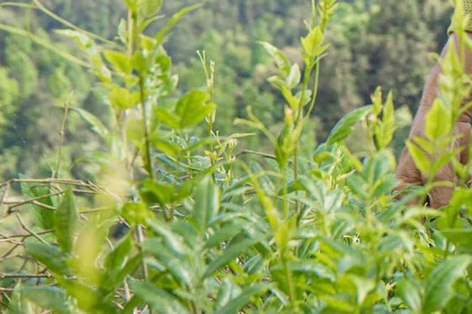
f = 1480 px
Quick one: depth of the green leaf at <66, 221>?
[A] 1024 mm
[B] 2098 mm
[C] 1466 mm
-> [C] 1466 mm
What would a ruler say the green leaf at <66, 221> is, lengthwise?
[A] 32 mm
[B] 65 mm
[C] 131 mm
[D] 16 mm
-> [B] 65 mm
